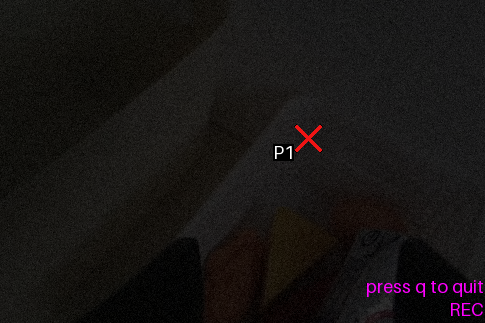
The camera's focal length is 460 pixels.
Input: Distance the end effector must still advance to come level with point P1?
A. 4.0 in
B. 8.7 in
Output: B
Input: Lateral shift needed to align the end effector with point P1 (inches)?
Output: 0.4 in to the right
